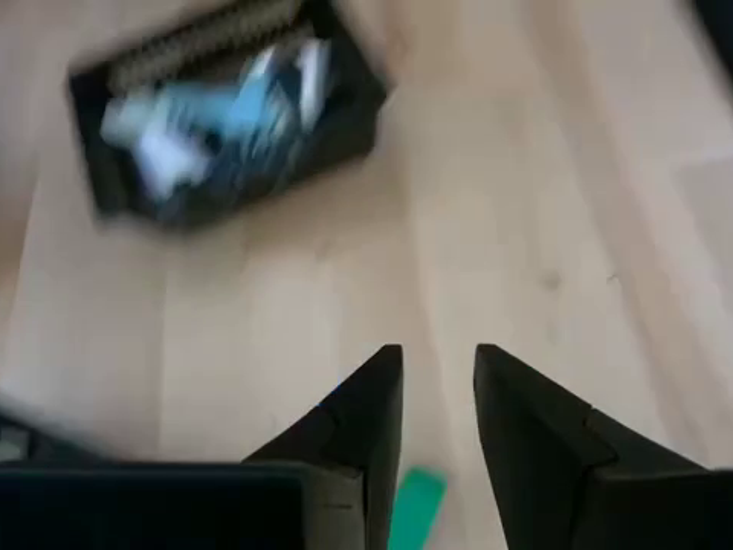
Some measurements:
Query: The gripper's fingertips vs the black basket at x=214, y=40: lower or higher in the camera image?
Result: Lower
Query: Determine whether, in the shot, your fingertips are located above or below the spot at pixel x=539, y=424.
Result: Above
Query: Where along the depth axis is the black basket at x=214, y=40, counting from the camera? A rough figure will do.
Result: Approx. 287 millimeters
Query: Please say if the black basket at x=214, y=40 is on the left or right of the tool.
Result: Left
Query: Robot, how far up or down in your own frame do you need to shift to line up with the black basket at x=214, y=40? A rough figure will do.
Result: 89 millimeters up
